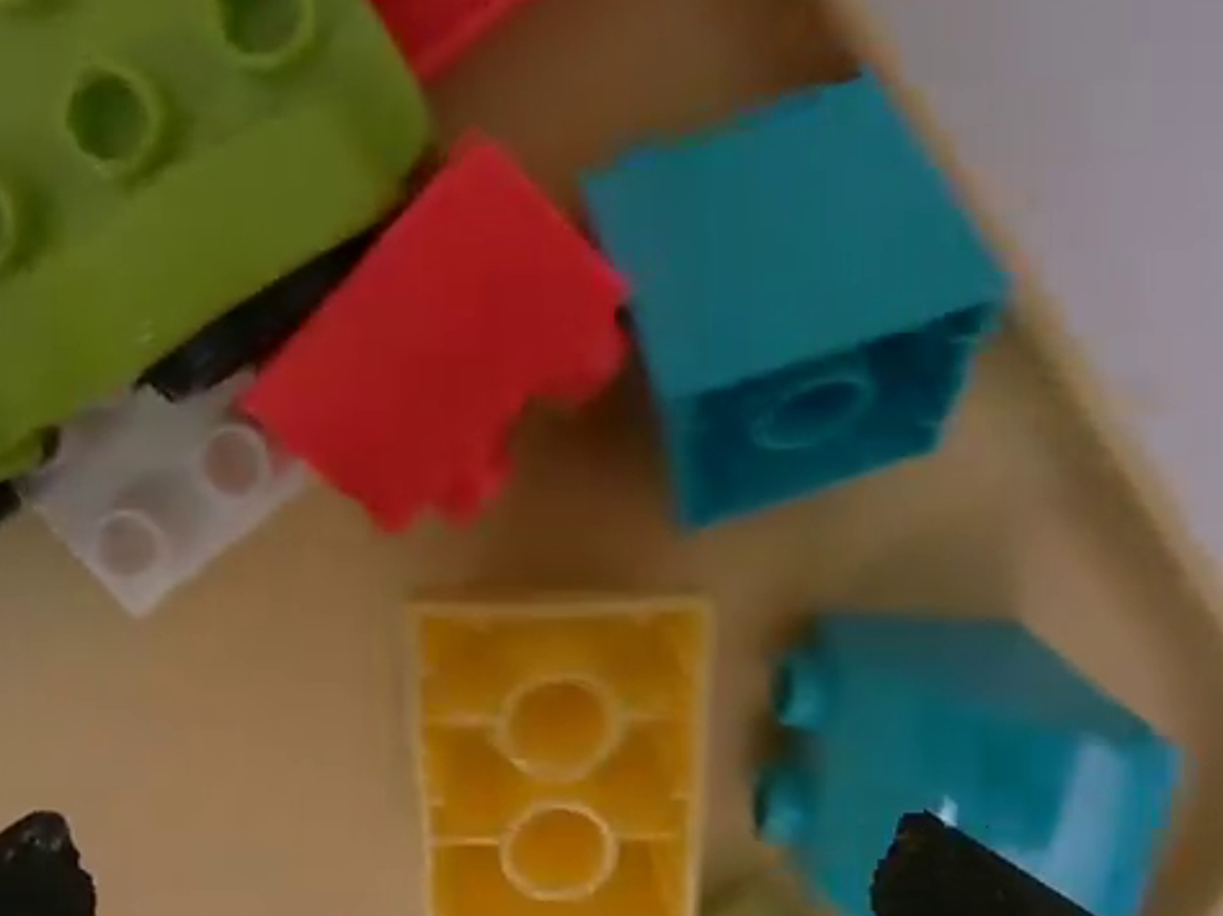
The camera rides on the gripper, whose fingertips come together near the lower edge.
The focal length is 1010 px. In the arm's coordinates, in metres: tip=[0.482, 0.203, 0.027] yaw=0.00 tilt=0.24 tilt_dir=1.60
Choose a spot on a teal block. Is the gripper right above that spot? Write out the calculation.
Teal block: at (979, 757)
Where the gripper would land: (477, 767)
Error right in the image ≈ 0.055 m
Error up in the image ≈ 0.003 m
Image right, in the arm's axes = (cos(yaw), sin(yaw)) = (cos(0.00), sin(0.00)) = (1.000, 0.000)
Image up, in the arm's axes = (-sin(yaw), cos(yaw)) = (0.000, 1.000)
Move = error right × image right + error up × image up = 0.055 × (1.000, 0.000) + 0.003 × (0.000, 1.000) = (0.055, 0.003) m
New position = tip + move = (0.482, 0.203) + (0.055, 0.003) = (0.537, 0.206) m
Length of the move = √(0.055² + 0.003²) = 0.055 m
Lined up (within 0.02 m)? 0.055 ≥ 0.02, so no
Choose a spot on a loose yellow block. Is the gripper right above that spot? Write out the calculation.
Loose yellow block: at (558, 775)
Where the gripper would land: (477, 767)
Error right in the image ≈ 0.010 m
Error up in the image ≈ 0.000 m
Image right, in the arm's axes = (cos(yaw), sin(yaw)) = (cos(0.00), sin(0.00)) = (1.000, 0.000)
Image up, in the arm's axes = (-sin(yaw), cos(yaw)) = (0.000, 1.000)
Move = error right × image right + error up × image up = 0.010 × (1.000, 0.000) + 0.000 × (0.000, 1.000) = (0.010, 0.000) m
New position = tip + move = (0.482, 0.203) + (0.010, 0.000) = (0.492, 0.203) m
Length of the move = √(0.010² + 0.000²) = 0.010 m
Lined up (within 0.02 m)? 0.010 < 0.02, so yes
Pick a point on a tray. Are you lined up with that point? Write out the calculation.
Tray: at (218, 783)
Where the gripper would land: (477, 767)
Error right in the image ≈ -0.036 m
Error up in the image ≈ -0.013 m
Image right, in the arm's axes = (cos(yaw), sin(yaw)) = (cos(0.00), sin(0.00)) = (1.000, 0.000)
Image up, in the arm's axes = (-sin(yaw), cos(yaw)) = (0.000, 1.000)
Move = error right × image right + error up × image up = -0.036 × (1.000, 0.000) + (-0.013) × (0.000, 1.000) = (-0.036, -0.013) m
New position = tip + move = (0.482, 0.203) + (-0.036, -0.013) = (0.446, 0.190) m
Length of the move = √((-0.036)² + (-0.013)²) = 0.038 m
Lined up (within 0.02 m)? 0.038 ≥ 0.02, so no
